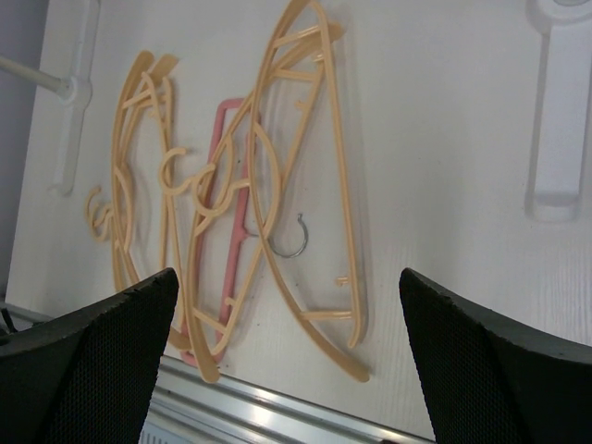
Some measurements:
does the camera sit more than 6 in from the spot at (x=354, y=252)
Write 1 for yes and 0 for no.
1
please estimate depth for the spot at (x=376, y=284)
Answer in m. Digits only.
0.360
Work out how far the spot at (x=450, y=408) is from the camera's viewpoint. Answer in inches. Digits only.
4.0
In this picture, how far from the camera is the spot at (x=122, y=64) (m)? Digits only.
0.599
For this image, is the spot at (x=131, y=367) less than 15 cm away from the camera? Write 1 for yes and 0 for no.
1
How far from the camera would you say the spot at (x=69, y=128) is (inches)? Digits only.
24.5
